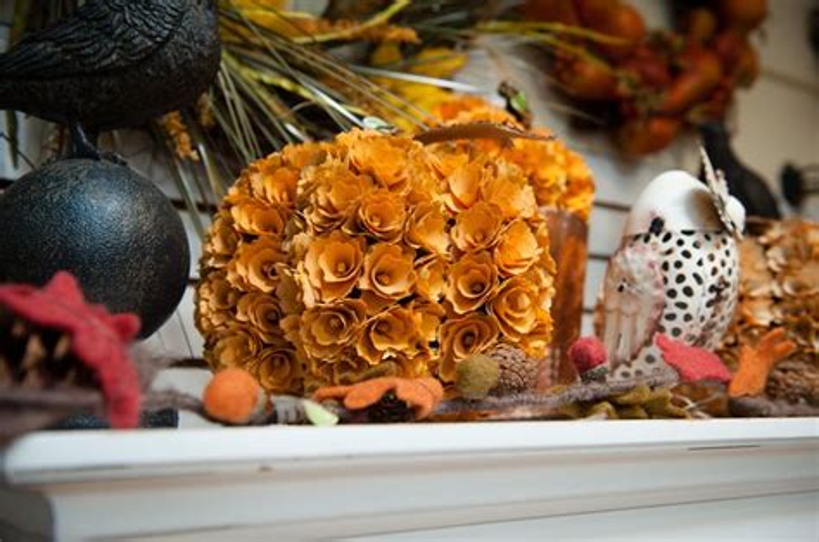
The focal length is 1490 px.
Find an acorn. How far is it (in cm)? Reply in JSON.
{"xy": [496, 373], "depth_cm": 87.9}
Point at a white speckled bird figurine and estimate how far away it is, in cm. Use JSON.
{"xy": [671, 271], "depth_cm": 106.5}
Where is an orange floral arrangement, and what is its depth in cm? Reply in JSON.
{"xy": [374, 263], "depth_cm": 90.5}
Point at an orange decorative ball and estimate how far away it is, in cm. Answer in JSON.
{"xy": [232, 396], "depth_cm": 76.0}
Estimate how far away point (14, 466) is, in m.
0.679
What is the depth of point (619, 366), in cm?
107.6
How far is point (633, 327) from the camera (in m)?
1.076
